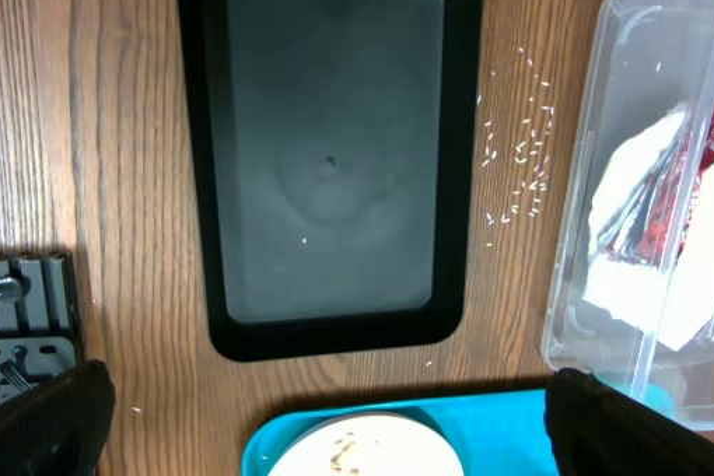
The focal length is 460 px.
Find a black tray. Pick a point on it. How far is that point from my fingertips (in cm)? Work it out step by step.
Where the fingertips would meet: pixel (328, 386), depth ≈ 9.5 cm
Black tray: pixel (332, 56), depth ≈ 31.6 cm
Ahead = object depth − fingertip depth = 31.6 − 9.5 = 22.1 cm
Right of the fingertips ≈ 0.1 cm
Down from the fingertips ≈ -15.1 cm
Total distance = √(ahead² + right² + down²) = √(22.1² + 0.1² + (-15.1)²) = 26.8 cm
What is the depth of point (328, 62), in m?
0.316
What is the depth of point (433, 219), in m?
0.360
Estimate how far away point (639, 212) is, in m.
0.351
